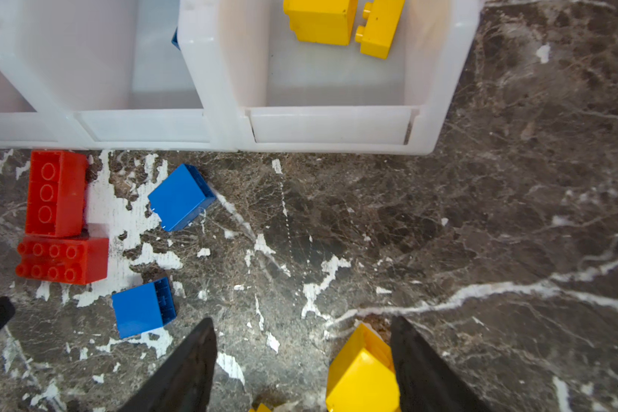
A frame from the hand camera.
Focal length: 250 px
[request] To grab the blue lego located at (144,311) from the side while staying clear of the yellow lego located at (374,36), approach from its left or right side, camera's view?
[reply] Left
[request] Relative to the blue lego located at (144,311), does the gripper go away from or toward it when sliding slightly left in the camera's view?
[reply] Toward
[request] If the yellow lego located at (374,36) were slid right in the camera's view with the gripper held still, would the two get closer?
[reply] No
